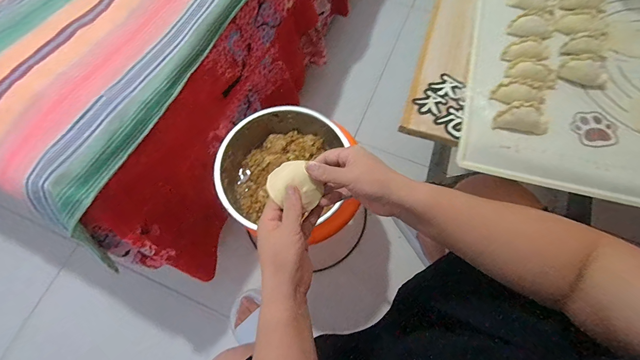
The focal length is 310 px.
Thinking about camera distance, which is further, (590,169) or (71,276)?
(71,276)

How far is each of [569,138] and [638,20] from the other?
22.4 centimetres

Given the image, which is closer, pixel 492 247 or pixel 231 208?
pixel 492 247

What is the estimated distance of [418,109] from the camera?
1.260ft

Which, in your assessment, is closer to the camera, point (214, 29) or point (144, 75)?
point (144, 75)

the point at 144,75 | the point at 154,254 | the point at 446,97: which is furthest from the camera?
the point at 154,254

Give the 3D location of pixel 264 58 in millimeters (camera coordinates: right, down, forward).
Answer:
(-128, -277, 709)

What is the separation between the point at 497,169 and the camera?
0.358 metres

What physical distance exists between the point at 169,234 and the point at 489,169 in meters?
0.539

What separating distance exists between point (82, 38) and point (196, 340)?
702mm

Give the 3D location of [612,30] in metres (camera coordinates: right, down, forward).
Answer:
(0.385, -0.196, 0.409)

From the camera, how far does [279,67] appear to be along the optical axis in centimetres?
76.0

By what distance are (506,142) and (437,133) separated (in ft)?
0.253

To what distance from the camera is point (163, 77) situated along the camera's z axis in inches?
19.22

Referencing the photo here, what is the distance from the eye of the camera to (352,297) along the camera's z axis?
93.4 cm

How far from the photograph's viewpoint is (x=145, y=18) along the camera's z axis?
1.773 ft

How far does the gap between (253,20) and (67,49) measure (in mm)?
319

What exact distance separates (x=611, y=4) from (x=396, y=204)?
42.5 centimetres

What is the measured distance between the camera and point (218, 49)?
56.6 centimetres

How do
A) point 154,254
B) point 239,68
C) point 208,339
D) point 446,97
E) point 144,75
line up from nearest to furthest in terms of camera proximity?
1. point 446,97
2. point 144,75
3. point 154,254
4. point 239,68
5. point 208,339

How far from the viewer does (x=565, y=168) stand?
0.349 meters

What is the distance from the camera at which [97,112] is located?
44.6cm

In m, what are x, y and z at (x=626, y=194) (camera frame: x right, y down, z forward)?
(0.332, 0.016, 0.336)
